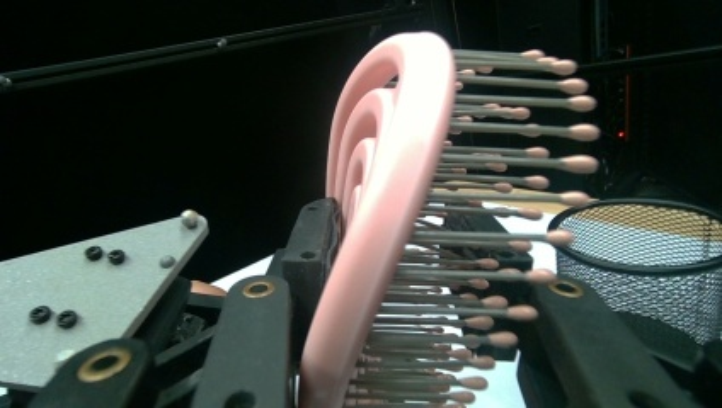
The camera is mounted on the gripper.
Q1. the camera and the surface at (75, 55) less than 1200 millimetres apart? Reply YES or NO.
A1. YES.

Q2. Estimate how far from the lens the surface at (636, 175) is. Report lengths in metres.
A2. Its depth is about 1.763 metres.

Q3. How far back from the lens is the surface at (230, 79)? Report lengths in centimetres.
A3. It's about 106.0 centimetres away.

